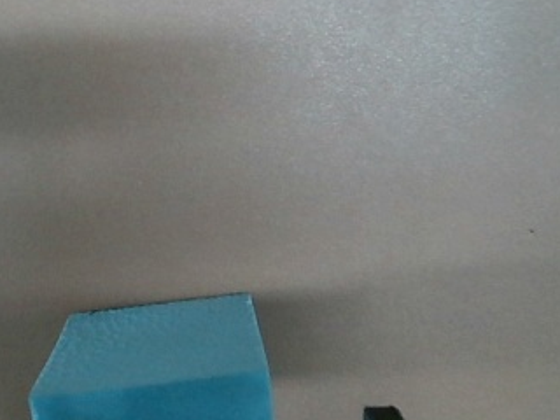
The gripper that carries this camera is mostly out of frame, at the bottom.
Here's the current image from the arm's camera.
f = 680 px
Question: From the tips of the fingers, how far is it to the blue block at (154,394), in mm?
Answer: 7 mm

